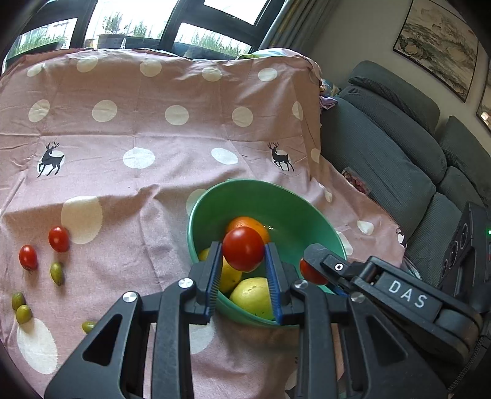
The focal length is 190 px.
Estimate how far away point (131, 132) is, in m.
0.347
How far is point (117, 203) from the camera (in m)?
0.205
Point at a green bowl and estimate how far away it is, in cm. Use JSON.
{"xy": [295, 225], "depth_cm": 28.8}
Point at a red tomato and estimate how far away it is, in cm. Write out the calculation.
Position in the image: (242, 247)
Opposite edges: (229, 263), (258, 233)
Apparent span = √((258 − 229)² + (263 − 233)²) = 42 px
Real span ≈ 2.6 cm
Depth = focal length × real span ÷ apparent span = 190 × 2.6 ÷ 42 = 11.8 cm
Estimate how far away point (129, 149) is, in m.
0.319
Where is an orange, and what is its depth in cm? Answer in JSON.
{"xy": [242, 220], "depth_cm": 24.0}
